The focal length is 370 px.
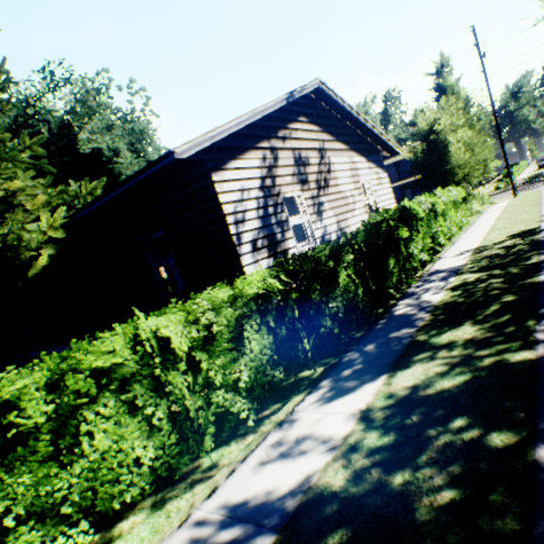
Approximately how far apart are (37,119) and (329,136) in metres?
31.2

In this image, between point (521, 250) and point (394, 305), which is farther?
point (521, 250)

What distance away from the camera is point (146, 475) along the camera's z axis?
459 cm

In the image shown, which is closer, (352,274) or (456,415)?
(456,415)

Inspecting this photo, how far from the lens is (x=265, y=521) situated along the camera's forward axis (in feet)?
11.3

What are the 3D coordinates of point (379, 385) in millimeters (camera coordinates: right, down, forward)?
(1562, 1629, 5141)

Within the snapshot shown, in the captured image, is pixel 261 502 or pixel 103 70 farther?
pixel 103 70

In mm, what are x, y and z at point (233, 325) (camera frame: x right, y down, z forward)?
(-561, 808, 5615)

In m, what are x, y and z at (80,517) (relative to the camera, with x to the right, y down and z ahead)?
(-1.91, 2.47, 3.93)

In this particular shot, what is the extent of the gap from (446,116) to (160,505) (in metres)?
19.4

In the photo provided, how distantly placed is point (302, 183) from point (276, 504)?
831cm

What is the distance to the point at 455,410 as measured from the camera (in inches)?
155

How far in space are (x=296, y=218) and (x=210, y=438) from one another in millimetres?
14793

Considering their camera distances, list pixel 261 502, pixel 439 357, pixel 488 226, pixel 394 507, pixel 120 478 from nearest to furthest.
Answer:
pixel 394 507
pixel 261 502
pixel 120 478
pixel 439 357
pixel 488 226

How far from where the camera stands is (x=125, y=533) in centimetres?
421

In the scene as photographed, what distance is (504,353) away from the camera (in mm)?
4724

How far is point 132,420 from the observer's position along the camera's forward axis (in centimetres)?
447

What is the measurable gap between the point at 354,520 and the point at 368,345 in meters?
4.00

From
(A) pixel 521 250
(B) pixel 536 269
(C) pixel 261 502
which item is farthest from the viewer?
(A) pixel 521 250

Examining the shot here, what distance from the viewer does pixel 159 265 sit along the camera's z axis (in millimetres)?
9708

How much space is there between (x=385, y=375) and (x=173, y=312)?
320cm

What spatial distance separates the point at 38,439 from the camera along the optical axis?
4003mm

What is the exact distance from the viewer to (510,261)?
8980 mm
